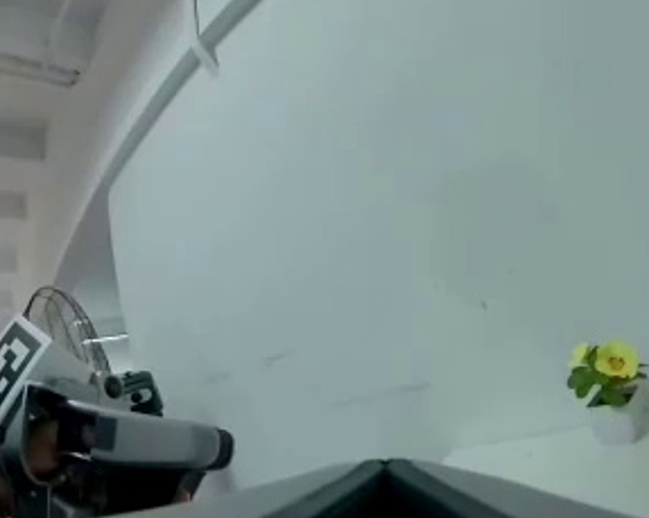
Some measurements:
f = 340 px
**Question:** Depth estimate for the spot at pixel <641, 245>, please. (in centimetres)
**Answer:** 38.6 centimetres

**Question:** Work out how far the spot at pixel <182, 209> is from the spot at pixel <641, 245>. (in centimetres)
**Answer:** 125.5 centimetres

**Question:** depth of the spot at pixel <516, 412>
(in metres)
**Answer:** 0.501 metres

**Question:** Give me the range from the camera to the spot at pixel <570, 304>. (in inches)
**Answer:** 17.9 inches

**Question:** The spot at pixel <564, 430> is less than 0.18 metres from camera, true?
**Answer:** no

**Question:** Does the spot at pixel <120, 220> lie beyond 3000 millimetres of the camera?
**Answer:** no

